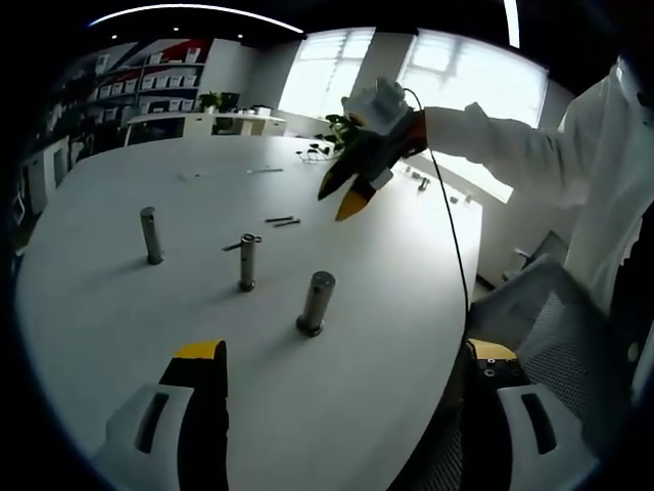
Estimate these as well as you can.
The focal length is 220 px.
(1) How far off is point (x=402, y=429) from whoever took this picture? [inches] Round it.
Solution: 5 in, roughly.
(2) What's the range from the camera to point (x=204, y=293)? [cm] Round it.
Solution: Somewhere near 19 cm.
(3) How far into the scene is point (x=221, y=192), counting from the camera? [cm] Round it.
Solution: Approximately 37 cm.
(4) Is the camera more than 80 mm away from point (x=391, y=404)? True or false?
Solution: True.
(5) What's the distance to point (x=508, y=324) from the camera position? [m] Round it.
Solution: About 0.23 m from the camera.
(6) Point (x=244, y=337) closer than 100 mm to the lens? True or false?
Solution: False.
